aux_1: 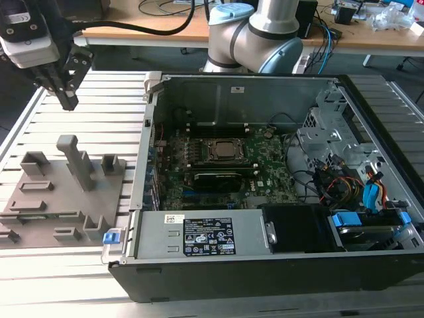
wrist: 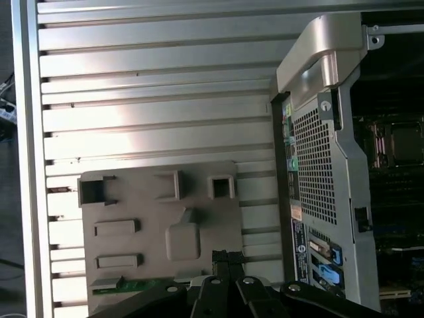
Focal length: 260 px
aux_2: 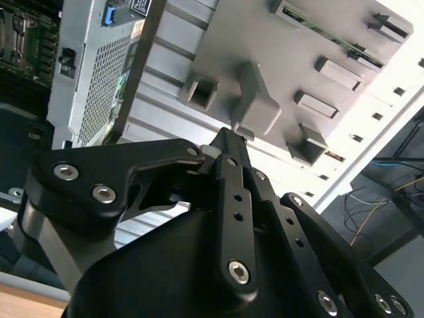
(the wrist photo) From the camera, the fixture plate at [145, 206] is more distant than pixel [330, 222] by 12.0cm.
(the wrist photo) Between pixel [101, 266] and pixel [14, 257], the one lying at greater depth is pixel [14, 257].
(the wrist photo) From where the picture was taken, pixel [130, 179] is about 36.4cm away.
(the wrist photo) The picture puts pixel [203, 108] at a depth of 37.6cm.
